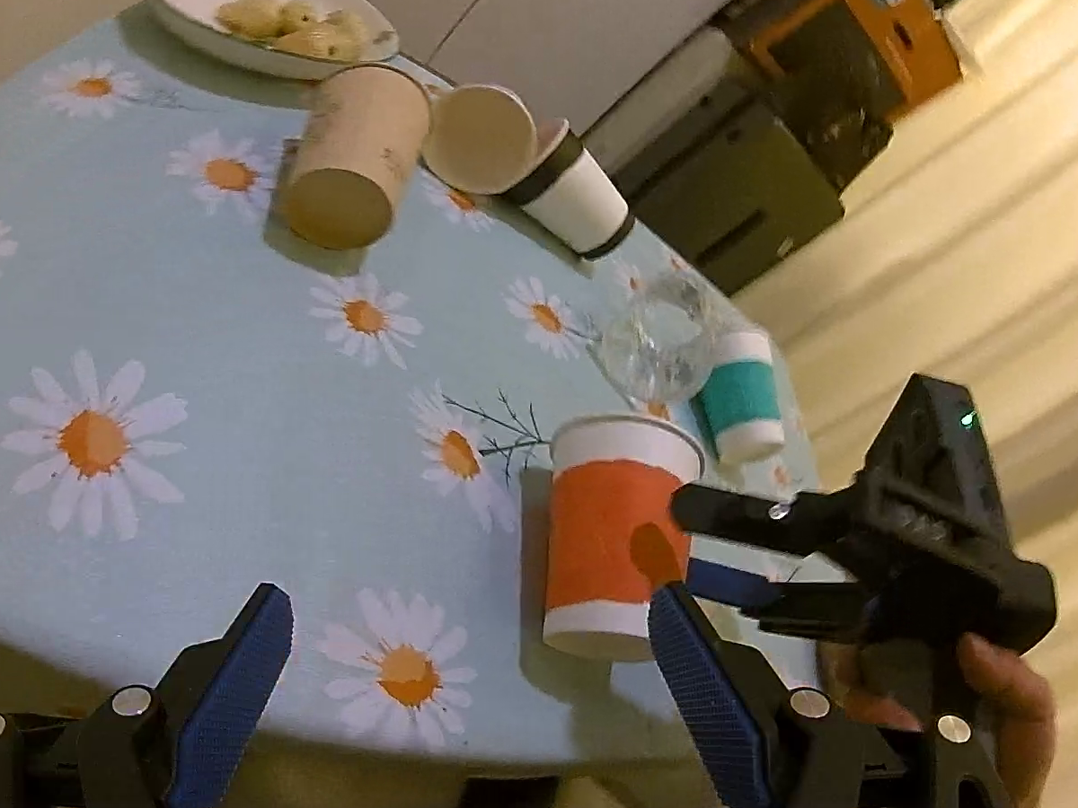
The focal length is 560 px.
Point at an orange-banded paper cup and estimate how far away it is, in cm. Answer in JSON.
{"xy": [607, 539], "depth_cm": 20.6}
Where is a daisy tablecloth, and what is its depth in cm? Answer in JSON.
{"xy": [131, 314], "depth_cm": 17.3}
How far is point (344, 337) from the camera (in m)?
0.23
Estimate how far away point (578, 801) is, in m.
0.62
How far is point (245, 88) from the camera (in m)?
0.26
